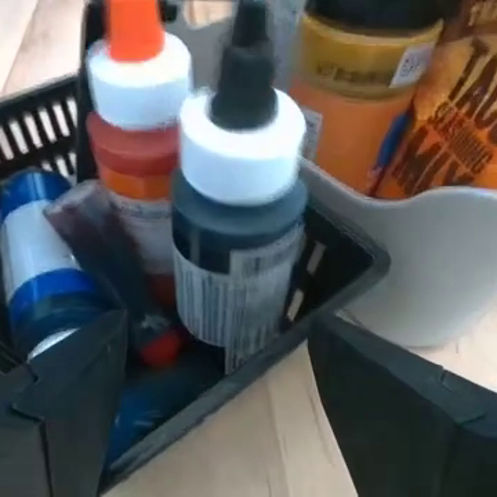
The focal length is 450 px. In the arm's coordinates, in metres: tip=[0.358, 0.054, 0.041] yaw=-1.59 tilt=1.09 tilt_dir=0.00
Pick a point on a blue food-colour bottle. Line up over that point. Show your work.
Blue food-colour bottle: pixel (238, 187)
Going straight down, the gripper lands at: (222, 418)
Offset right in the picture ≈ 0.003 m
Offset up in the picture ≈ 0.018 m
Picture right, in the arm's axes = (cos(yaw), sin(yaw)) = (cos(-1.59), sin(-1.59)) = (-0.019, -1.000)
Picture up, in the arm's axes = (-sin(yaw), cos(yaw)) = (1.000, -0.019)
Move = offset right × picture right + offset up × picture up = 0.003 × (-0.019, -1.000) + 0.018 × (1.000, -0.019) = (0.018, -0.003) m
Goal = tip + move = (0.358, 0.054) + (0.018, -0.003) = (0.376, 0.051) m
Length of the move = √(0.018² + (-0.003)²) = 0.018 m
Lined up before the move (within 0.02 m)? 0.018 < 0.02, so yes
